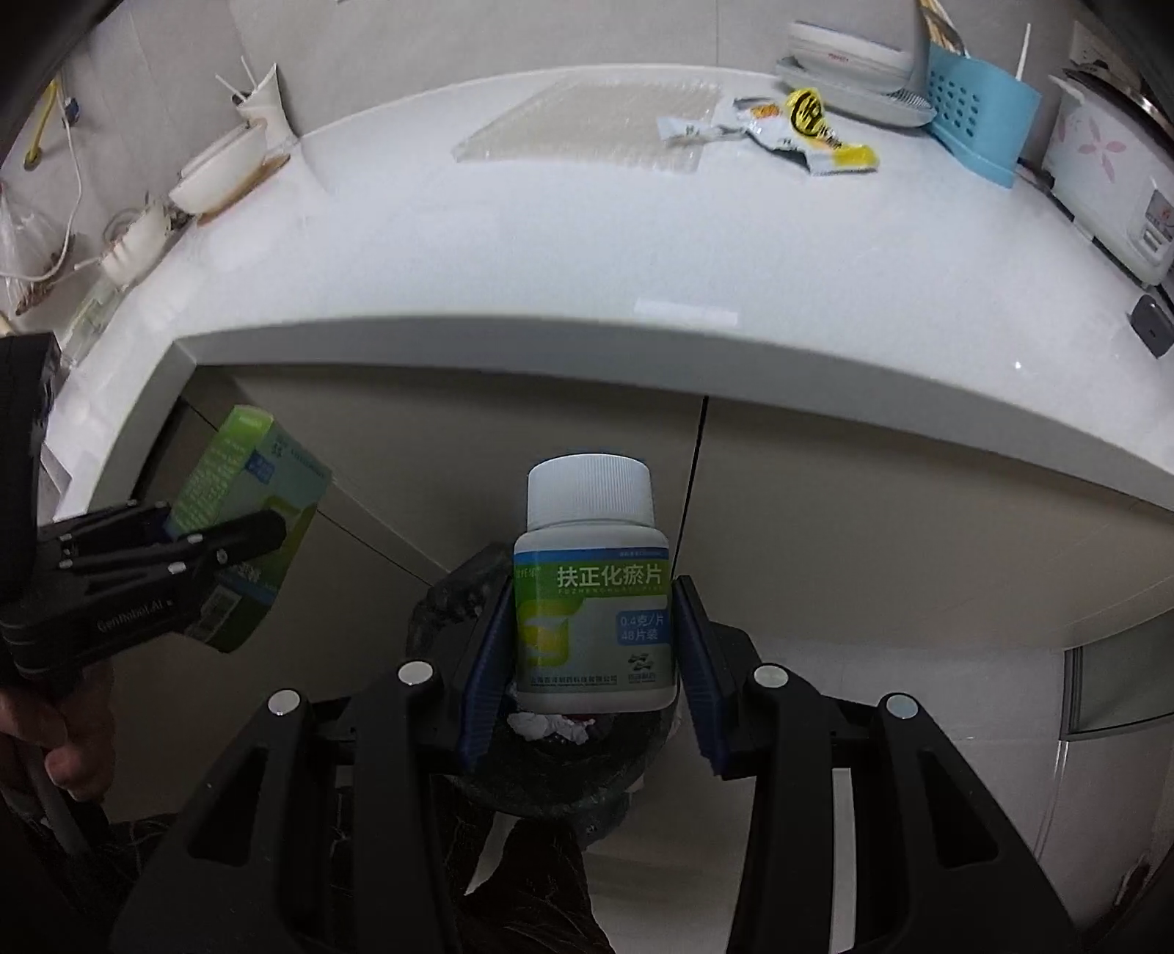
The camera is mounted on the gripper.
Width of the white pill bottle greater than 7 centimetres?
nope
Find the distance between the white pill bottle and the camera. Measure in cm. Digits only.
10
